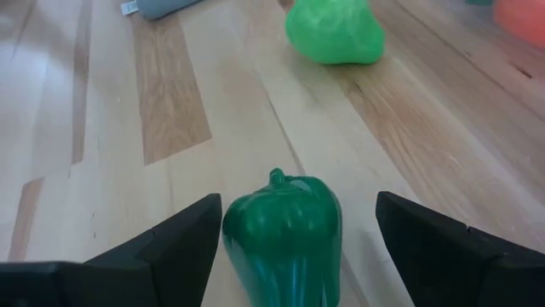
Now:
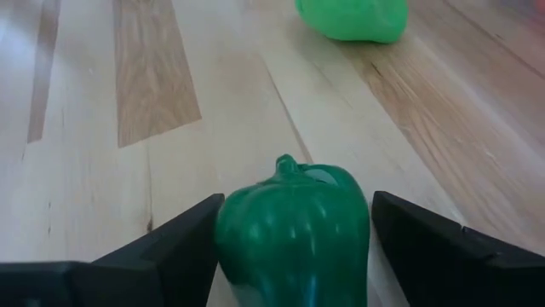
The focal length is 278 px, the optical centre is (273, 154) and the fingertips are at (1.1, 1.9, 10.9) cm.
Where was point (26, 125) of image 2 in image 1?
[70, 149]
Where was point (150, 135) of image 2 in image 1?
[170, 154]
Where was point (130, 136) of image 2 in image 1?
[154, 155]
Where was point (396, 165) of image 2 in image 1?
[373, 171]
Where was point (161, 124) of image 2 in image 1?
[178, 144]
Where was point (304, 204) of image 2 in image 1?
[287, 207]
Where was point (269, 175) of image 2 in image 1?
[264, 184]
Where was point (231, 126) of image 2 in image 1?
[236, 143]
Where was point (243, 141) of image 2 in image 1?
[246, 155]
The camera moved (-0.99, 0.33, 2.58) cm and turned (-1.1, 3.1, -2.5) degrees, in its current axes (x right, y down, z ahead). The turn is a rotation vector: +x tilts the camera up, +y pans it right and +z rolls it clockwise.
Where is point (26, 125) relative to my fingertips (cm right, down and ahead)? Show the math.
In image 1: (70, 149)
Lens distortion: small
Corrected for the turn = (70, 149) rotated by (1.1, -3.1, 2.5) degrees = (46, 134)
Shift in x = 46 - 26 = 20 px
Pixels from centre = 46 - 273 = -227 px
Depth = (focal length * move right - pixels from centre * move ahead) / shift = (278 * (-0.99) - (-227) * 2.58) / 20 = (-275.22 - (-585.66)) / 20 = 310.44 / 20 = 15.5 cm
Right of the camera ≈ -13.9 cm
Down from the camera ≈ -1.7 cm
From the fingertips = (right, down, depth) - fingertips = (-13.9, -1.7, 15.5) - (1.1, 1.9, 10.9) = (-15.0, -3.6, 4.6) cm
Would the fingertips close on that exact spot? no
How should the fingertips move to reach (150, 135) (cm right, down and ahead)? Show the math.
In image 1: (170, 154)
Lens distortion: small
Corrected for the turn = (170, 154) rotated by (1.1, -3.1, 2.5) degrees = (153, 144)
Shift in y = 144 - 135 = 9 px, too small to triangulate
Depth by eye ≈ 14.7 cm
Right of the camera = (x - centre x) * depth / focal length = (150 - 273) * 14.7 / 278 = -6.5 cm
Down from the camera = (y - centre y) * depth / focal length = (135 - 154) * 14.7 / 278 = -1.0 cm
From the fingertips = (right, down, depth) - fingertips = (-6.5, -1.0, 14.7) - (1.1, 1.9, 10.9) = (-7.6, -2.9, 3.8) cm
Would the fingertips close on that exact spot? no
